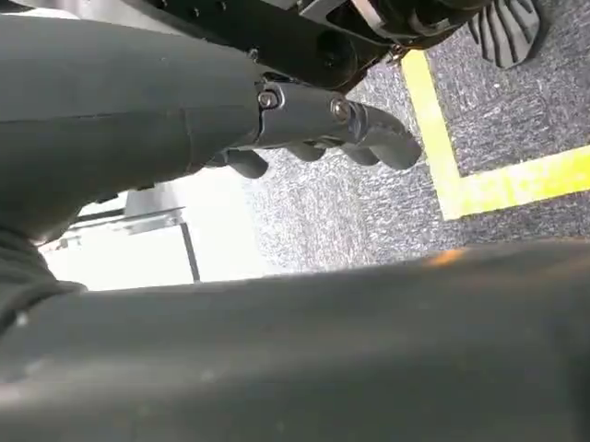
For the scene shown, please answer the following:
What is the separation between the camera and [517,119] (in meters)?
0.678

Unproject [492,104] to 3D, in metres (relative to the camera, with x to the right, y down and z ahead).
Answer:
(0.344, -0.203, 0.709)

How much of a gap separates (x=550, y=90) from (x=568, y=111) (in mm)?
42

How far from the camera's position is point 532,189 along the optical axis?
681 millimetres

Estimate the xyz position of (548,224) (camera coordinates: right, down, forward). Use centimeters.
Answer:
(41.8, 0.5, 67.2)

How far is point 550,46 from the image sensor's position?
0.599m

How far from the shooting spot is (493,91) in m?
0.700

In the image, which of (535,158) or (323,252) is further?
(323,252)

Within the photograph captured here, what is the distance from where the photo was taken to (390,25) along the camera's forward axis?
0.912 feet

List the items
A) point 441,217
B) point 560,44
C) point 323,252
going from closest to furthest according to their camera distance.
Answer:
point 560,44 → point 441,217 → point 323,252

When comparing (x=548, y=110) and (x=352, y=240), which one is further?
(x=352, y=240)

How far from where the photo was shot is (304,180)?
1321mm

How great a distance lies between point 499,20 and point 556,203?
0.307 m

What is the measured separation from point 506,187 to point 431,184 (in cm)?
16.7

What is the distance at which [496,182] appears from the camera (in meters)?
0.736

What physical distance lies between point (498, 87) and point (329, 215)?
646 millimetres

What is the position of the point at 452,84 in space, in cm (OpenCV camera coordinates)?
(29.7, -26.0, 76.9)

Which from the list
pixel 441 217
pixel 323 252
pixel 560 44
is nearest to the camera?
pixel 560 44

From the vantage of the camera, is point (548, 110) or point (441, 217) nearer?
point (548, 110)

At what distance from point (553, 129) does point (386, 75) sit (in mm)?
382

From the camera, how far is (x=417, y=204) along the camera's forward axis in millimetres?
918

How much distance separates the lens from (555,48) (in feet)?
1.955

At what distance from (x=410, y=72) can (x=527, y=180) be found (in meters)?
0.318
